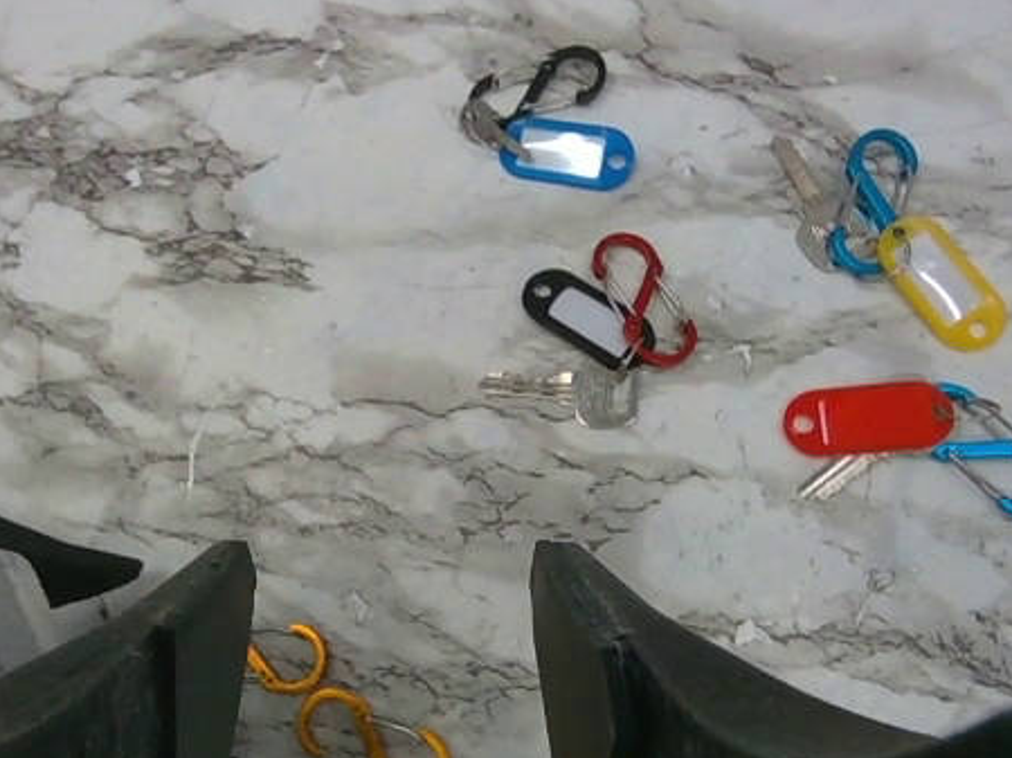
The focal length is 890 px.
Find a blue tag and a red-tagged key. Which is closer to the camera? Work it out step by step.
Blue tag: at (574, 154), depth ≈ 31.4 cm
Red-tagged key: at (889, 417), depth ≈ 27.1 cm
Compare the depths: 27.1 < 31.4
Answer: red-tagged key
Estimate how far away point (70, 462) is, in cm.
32.1
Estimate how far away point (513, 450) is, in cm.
29.5
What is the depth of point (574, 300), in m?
0.304
